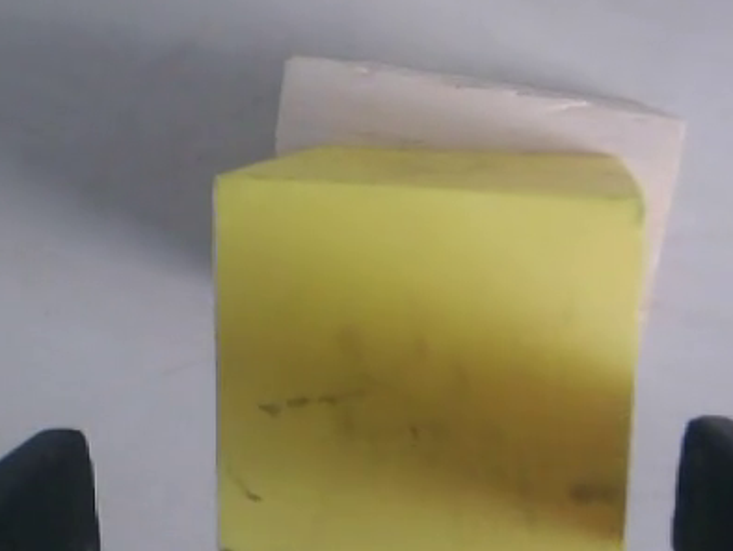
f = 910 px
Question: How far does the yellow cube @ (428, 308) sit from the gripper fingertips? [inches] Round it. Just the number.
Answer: 1

